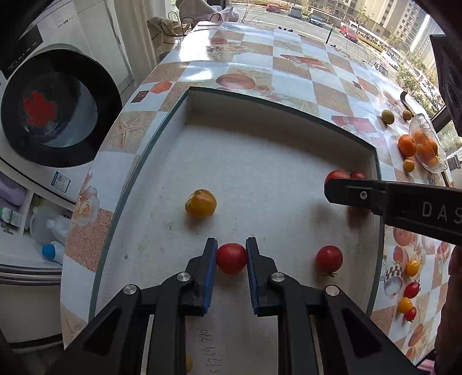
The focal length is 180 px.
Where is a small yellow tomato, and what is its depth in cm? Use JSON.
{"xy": [201, 204], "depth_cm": 12.5}
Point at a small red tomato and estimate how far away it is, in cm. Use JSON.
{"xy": [231, 255], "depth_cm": 11.1}
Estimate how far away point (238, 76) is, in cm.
21.1
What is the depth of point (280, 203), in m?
0.15
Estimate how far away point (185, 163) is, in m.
0.16
